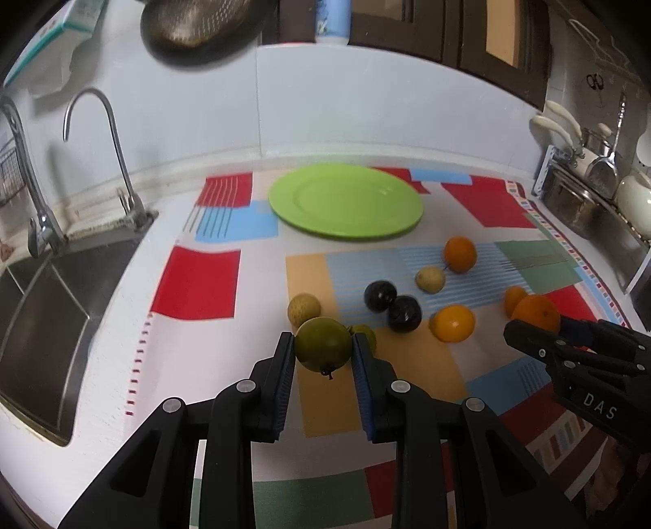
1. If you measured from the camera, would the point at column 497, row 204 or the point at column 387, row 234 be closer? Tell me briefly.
Closer: the point at column 387, row 234
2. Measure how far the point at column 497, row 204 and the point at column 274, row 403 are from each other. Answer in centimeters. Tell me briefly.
It comes to 53.6cm.
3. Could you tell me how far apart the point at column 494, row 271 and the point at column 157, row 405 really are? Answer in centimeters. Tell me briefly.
Best guess: 37.7cm.
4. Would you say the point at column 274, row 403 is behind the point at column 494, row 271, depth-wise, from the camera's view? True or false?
false
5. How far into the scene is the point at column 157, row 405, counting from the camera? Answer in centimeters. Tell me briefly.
I'd estimate 14.0cm.
